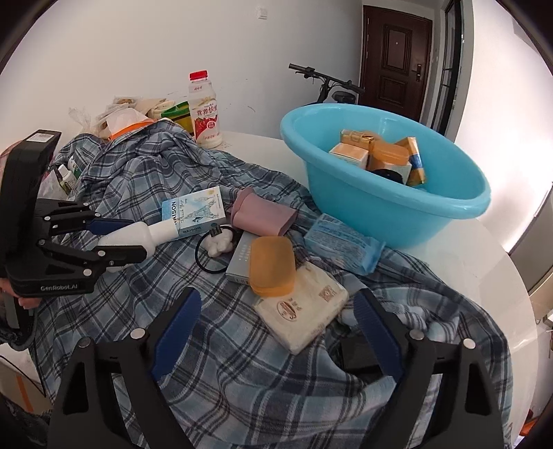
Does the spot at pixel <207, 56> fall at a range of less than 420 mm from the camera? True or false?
false
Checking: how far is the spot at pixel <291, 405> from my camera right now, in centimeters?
Somewhere near 11.0 cm.
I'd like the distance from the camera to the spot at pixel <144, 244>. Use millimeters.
Its depth is about 181 mm.
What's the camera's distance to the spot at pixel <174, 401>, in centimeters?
The spot at pixel <174, 401> sits about 12.8 cm away.
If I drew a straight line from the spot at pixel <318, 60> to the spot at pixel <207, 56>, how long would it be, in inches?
About 55.3 in.
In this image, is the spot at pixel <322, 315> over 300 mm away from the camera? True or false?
false
